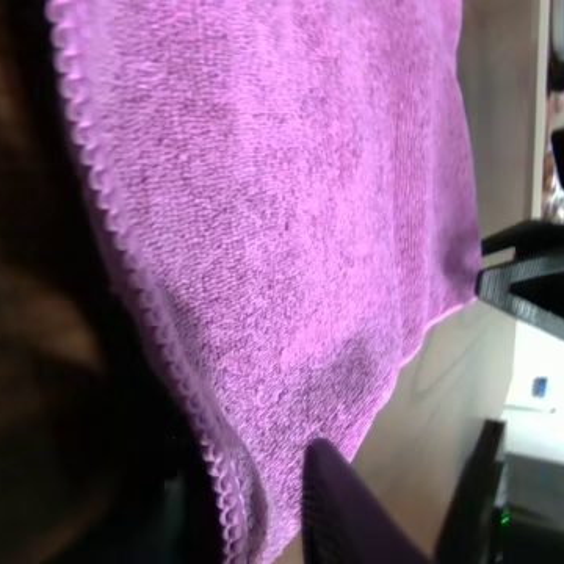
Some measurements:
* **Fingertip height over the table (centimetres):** 2.0
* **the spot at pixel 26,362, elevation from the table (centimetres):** 0.0
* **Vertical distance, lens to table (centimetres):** 7.0
